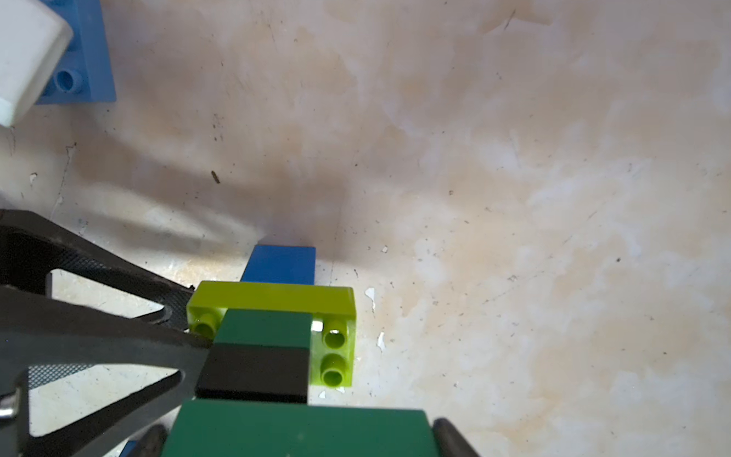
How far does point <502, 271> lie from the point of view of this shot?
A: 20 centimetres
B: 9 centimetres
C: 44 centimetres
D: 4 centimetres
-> A
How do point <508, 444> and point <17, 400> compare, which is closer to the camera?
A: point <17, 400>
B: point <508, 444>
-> A
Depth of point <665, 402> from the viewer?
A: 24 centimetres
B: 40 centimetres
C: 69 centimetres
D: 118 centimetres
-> A
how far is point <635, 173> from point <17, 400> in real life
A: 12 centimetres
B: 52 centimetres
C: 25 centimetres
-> C
